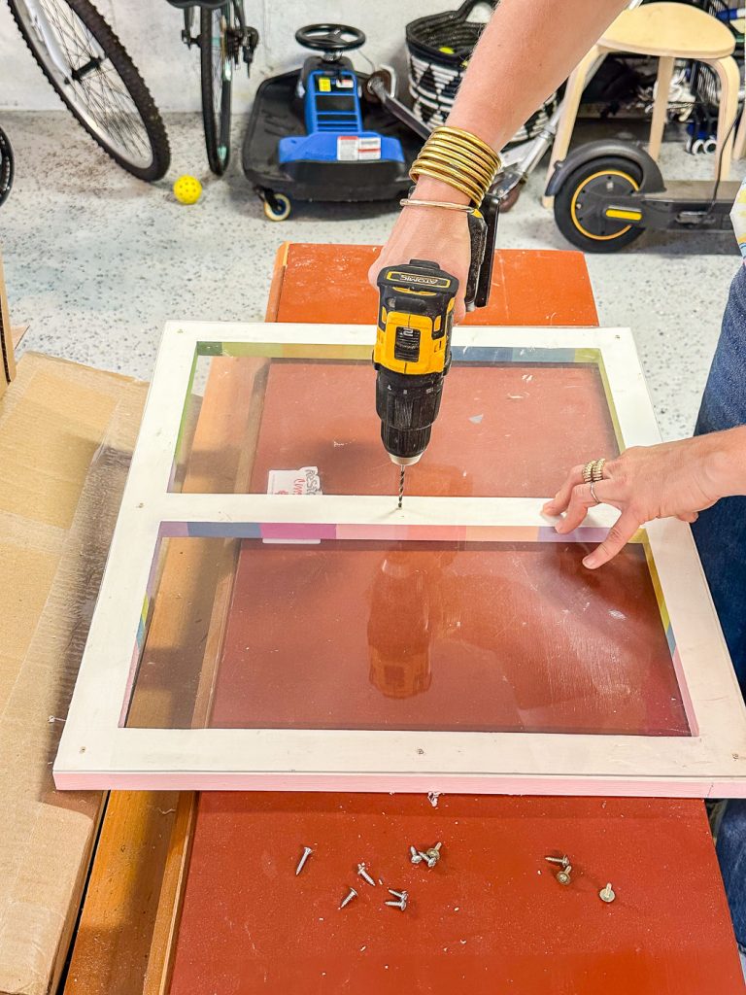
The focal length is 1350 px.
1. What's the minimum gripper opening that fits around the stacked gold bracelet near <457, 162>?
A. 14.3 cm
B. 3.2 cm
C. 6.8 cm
C
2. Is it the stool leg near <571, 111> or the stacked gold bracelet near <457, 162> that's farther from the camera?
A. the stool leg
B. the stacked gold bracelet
A
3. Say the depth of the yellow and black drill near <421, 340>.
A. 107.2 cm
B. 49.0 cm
A
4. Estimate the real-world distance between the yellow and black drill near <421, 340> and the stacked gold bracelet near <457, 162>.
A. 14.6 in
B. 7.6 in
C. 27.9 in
B
